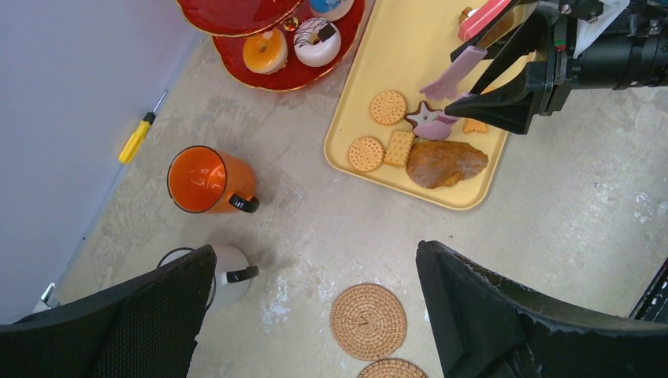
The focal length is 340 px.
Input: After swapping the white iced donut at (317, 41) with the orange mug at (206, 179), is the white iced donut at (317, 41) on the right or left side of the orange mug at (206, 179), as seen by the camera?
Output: Left
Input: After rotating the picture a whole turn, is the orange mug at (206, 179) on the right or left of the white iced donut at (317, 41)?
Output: Left
